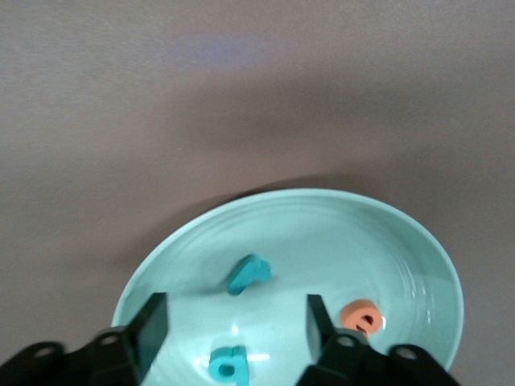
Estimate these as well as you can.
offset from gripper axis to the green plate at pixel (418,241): 10 cm to the right, then 3 cm up.
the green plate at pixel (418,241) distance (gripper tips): 10 cm.
